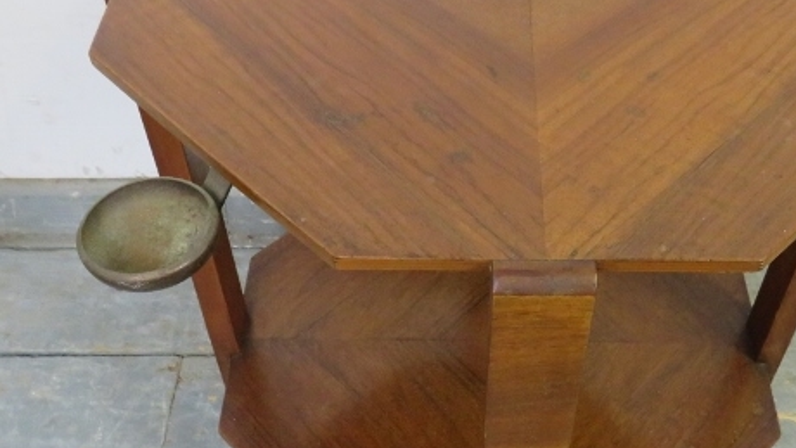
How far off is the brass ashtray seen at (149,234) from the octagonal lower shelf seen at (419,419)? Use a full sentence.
Going straight from the octagonal lower shelf seen at (419,419) to the brass ashtray seen at (149,234) covers 36 centimeters.
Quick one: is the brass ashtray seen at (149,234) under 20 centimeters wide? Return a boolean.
True
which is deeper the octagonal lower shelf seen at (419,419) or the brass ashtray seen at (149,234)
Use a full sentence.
Measured from the camera, the farther of the octagonal lower shelf seen at (419,419) and the brass ashtray seen at (149,234) is the octagonal lower shelf.
